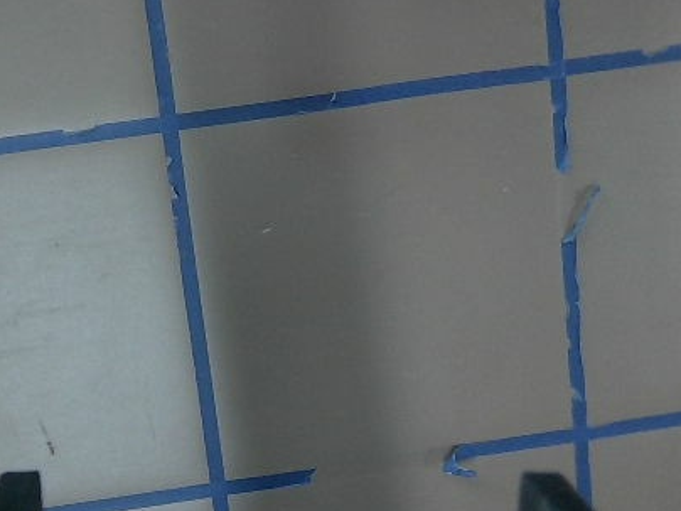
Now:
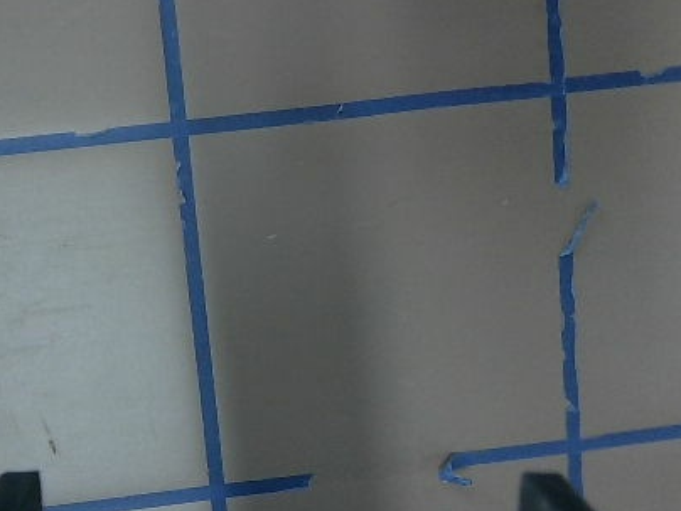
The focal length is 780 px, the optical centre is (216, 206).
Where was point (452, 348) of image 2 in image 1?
[454, 339]
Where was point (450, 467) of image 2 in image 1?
[455, 459]
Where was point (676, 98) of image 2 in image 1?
[680, 78]
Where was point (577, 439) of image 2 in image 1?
[584, 428]
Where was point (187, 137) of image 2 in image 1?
[177, 132]
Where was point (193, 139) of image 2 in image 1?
[183, 133]
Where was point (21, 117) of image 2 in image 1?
[7, 116]
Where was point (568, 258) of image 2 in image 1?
[572, 245]
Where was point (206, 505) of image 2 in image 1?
[207, 502]
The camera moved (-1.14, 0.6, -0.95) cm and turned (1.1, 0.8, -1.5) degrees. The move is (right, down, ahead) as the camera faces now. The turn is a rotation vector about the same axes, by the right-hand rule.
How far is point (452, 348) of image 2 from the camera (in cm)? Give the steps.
Same point in image 1: (454, 339)
Lens distortion: small
With the camera's turn undone = (454, 339) rotated by (-1.1, -0.8, 1.5) degrees = (439, 360)
Parallax in x = 439 - 452 = -13 px
Pixels from centre = 439 - 216 = 223 px
Depth = (focal length * move right - pixels from centre * move ahead) / parallax = (780 * (-1.14) - 223 * (-0.95)) / (-13) = (-889.2 - (-211.85)) / (-13) = -677.35 / (-13) = 52.1 cm
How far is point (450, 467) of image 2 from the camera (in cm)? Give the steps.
Same point in image 1: (455, 459)
Lens distortion: small
With the camera's turn undone = (455, 459) rotated by (-1.1, -0.8, 1.5) degrees = (438, 481)
Parallax in y = 481 - 467 = 14 px
Pixels from centre = 481 - 206 = 275 px
Depth = (focal length * move down - pixels from centre * move ahead) / parallax = (780 * 0.6 - 275 * (-0.95)) / 14 = (468 - (-261.25)) / 14 = 729.25 / 14 = 52.1 cm
